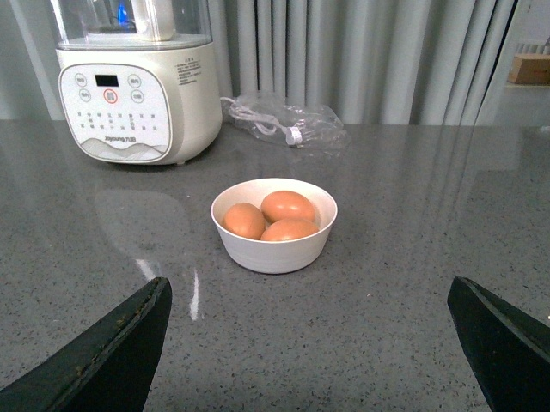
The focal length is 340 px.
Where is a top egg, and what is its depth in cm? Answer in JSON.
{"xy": [281, 203], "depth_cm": 34.5}
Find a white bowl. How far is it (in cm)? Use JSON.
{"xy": [262, 257], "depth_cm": 28.9}
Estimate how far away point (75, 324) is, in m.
0.261
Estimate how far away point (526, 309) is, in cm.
27.2
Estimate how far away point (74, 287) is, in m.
0.296
